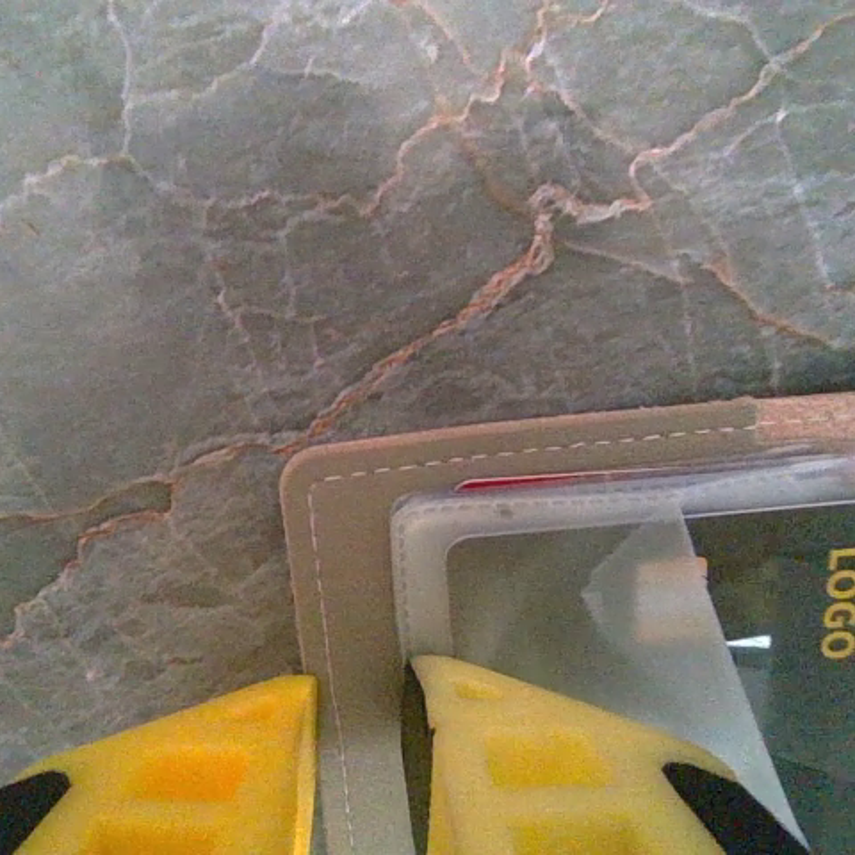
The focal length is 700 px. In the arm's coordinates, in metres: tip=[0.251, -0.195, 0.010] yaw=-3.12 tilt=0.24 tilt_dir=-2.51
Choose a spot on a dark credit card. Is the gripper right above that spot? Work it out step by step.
Dark credit card: at (804, 579)
Spot straight below the gripper: (363, 688)
Gap right in the image ≈ 0.053 m
Gap up in the image ≈ 0.017 m
Image right, in the arm's axes = (cos(yaw), sin(yaw)) = (cos(-3.12), sin(-3.12)) = (-1.000, -0.022)
Image up, in the arm's axes = (-sin(yaw), cos(yaw)) = (0.022, -1.000)
Move = gap right × image right + gap up × image up = 0.053 × (-1.000, -0.022) + 0.017 × (0.022, -1.000) = (-0.053, -0.018) m
Goal = tip + move = (0.251, -0.195) + (-0.053, -0.018) = (0.198, -0.213) m
Distance to move = √((-0.053)² + (-0.018)²) = 0.056 m
Lined up (within 0.02 m)? 0.056 ≥ 0.02, so no
